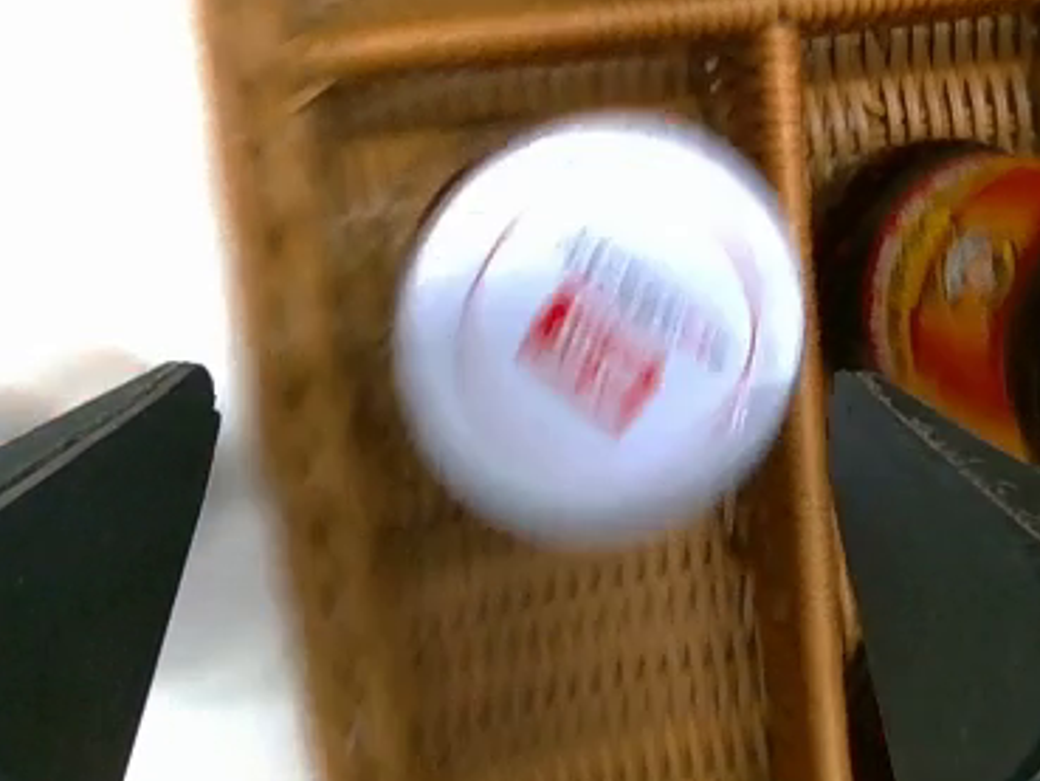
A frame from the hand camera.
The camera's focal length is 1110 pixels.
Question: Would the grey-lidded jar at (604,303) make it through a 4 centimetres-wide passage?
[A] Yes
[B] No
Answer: B

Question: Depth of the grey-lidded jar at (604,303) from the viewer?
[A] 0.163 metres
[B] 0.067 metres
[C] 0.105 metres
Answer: A

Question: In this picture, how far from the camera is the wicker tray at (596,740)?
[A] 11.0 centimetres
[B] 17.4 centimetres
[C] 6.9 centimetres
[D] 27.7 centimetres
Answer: D

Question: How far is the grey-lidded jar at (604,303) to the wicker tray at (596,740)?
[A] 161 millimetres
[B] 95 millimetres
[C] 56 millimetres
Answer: A

